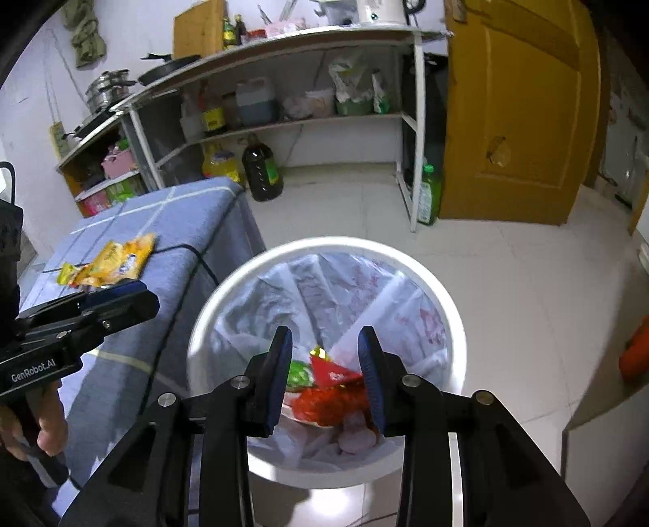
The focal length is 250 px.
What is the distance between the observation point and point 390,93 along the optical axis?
79.5 cm

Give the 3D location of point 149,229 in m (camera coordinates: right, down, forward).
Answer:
(-0.283, -0.070, 0.330)

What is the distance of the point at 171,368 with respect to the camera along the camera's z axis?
0.203 meters

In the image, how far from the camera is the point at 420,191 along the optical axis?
0.768m

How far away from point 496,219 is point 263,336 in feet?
3.427

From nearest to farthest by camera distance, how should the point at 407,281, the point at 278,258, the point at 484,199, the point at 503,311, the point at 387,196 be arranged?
the point at 407,281 → the point at 278,258 → the point at 503,311 → the point at 484,199 → the point at 387,196

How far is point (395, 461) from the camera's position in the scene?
0.123 m

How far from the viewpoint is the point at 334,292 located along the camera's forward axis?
30.4cm

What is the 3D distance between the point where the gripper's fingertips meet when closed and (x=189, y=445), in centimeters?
8.7

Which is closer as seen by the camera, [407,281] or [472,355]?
[407,281]

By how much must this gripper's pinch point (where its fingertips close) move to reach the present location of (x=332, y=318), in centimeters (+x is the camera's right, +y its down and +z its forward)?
(1.2, 2.4, 20.3)

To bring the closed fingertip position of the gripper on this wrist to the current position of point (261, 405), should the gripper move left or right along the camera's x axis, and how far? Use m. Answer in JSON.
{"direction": "left", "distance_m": 0.020}

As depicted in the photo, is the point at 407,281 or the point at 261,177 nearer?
the point at 407,281

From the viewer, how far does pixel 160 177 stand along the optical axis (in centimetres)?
82.4

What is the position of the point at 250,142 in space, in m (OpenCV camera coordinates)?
(-0.338, -0.605, 1.021)

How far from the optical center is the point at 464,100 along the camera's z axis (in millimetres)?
572

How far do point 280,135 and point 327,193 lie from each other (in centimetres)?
37.3

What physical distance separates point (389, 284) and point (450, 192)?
77.6 cm

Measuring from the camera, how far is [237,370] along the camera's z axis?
24.2 centimetres

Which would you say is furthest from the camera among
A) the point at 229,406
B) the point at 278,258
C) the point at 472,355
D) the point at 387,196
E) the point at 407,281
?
the point at 387,196

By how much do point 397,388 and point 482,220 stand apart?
3.520ft

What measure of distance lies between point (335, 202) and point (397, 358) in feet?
3.490

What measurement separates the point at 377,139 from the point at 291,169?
1.512 ft

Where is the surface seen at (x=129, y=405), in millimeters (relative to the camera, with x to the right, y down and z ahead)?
(-165, 113, 141)

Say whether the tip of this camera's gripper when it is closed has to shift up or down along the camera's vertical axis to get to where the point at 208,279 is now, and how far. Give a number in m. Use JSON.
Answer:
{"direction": "up", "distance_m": 0.027}

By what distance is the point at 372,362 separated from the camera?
0.090m

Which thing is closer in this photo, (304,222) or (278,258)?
(278,258)
